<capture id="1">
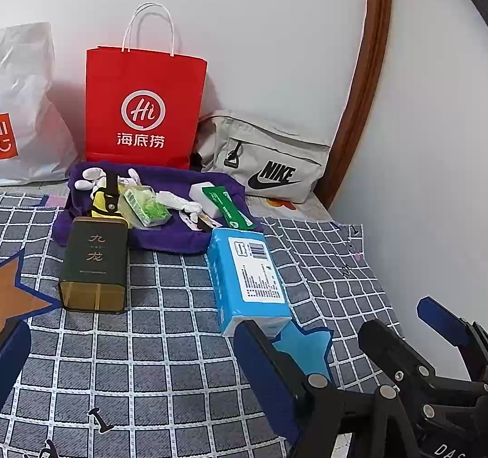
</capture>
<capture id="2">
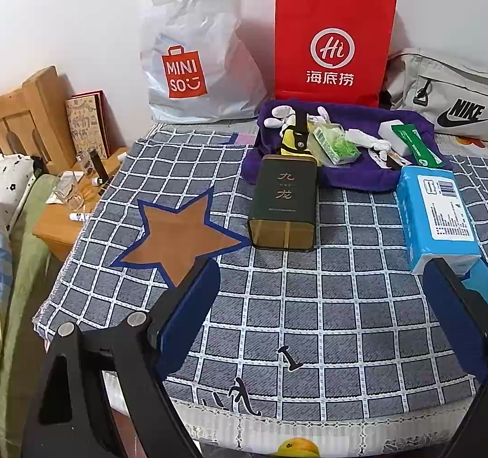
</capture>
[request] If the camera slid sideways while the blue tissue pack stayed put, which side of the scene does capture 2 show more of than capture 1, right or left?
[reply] Left
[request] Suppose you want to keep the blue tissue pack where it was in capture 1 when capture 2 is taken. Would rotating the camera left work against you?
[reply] Yes
